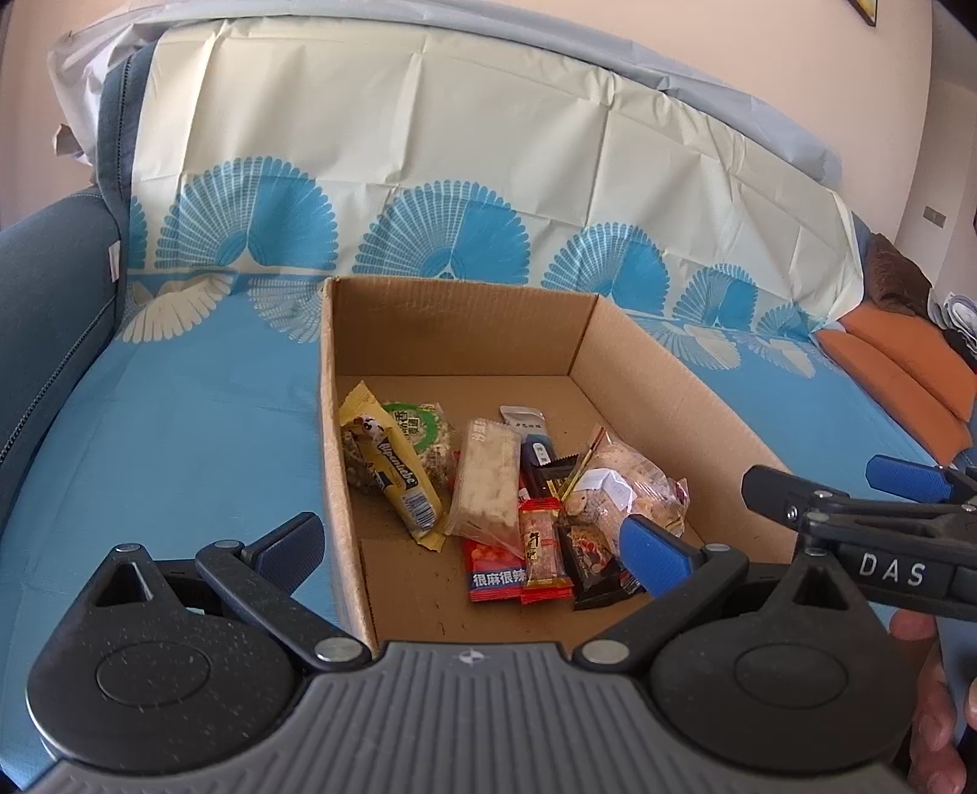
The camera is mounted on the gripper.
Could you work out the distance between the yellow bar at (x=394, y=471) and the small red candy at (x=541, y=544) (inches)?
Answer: 4.1 inches.
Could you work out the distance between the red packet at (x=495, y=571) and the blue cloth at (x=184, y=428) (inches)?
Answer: 12.1 inches.
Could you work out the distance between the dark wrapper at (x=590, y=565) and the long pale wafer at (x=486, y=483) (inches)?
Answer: 3.5 inches.
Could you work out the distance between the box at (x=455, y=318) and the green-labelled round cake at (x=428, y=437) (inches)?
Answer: 5.6 inches.
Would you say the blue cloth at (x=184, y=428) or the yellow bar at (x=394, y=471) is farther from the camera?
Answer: The blue cloth.
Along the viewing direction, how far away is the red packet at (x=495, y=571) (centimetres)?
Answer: 27.2 centimetres.
